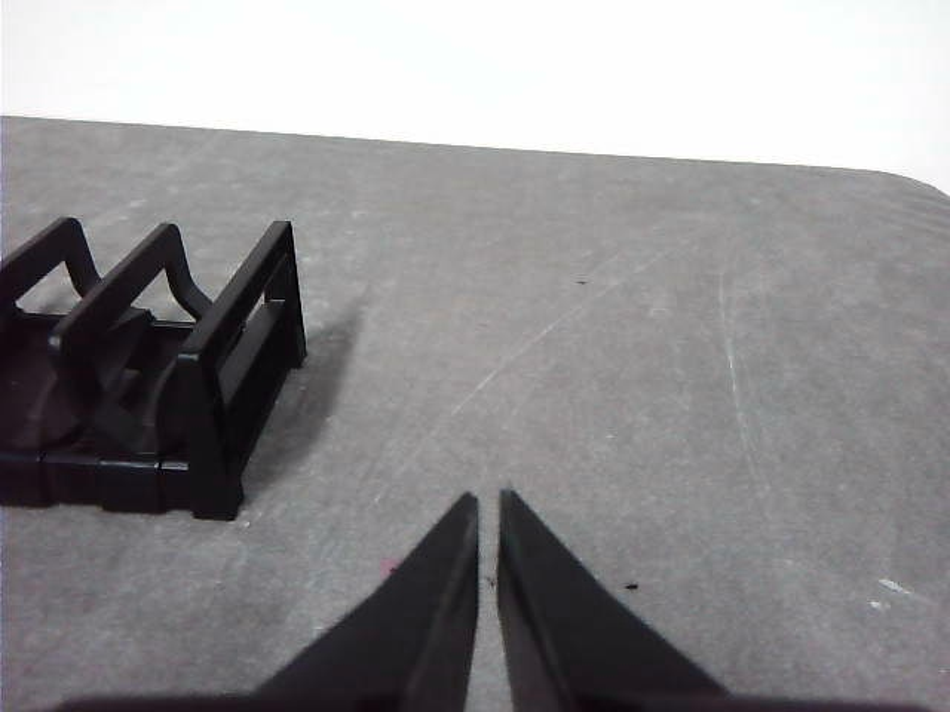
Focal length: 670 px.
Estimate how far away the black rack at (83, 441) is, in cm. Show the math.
Physical size ≈ 12.5 cm
Edges: (150, 511), (154, 231)
Size in the image = √((154 - 150)² + (511 - 231)²) = 280 px
Distance from the camera = focal length · physical size / size in the image = 670 · 12.5 / 280 = 29.9 cm
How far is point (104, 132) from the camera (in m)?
0.666
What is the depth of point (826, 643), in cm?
23.8
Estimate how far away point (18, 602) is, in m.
0.232
